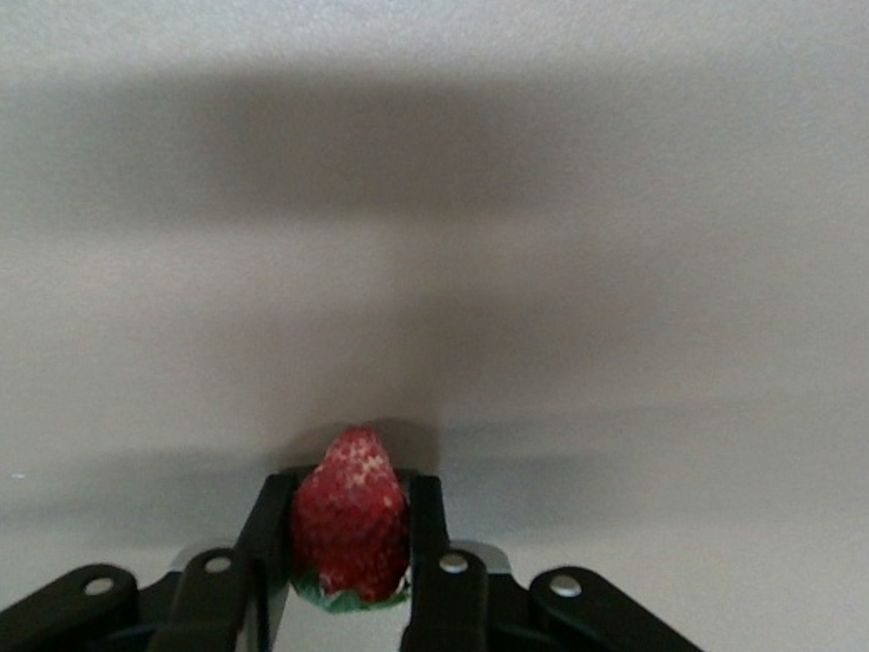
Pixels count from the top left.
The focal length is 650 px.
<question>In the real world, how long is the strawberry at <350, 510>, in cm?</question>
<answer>Estimated 3.6 cm.</answer>
